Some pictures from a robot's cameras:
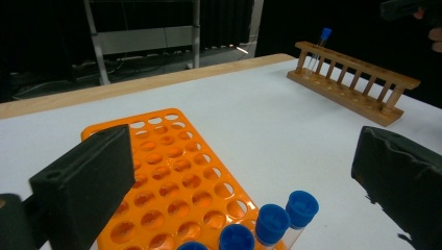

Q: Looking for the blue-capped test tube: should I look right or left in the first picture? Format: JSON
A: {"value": "right"}
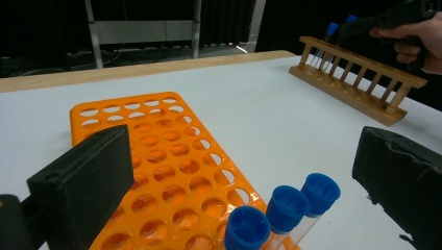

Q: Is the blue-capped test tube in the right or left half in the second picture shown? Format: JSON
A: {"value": "right"}
